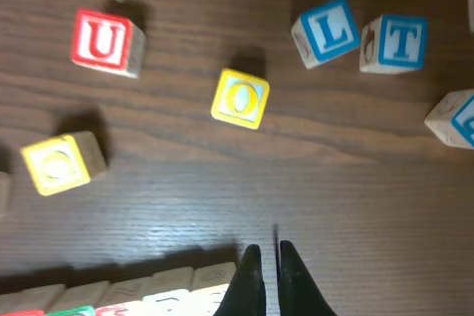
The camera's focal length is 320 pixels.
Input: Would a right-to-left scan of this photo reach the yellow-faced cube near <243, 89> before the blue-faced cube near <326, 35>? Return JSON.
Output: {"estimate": "no"}
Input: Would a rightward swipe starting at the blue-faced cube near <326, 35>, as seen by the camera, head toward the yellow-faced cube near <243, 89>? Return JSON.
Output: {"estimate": "no"}
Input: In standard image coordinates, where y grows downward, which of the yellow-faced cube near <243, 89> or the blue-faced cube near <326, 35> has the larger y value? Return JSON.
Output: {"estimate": "the yellow-faced cube"}
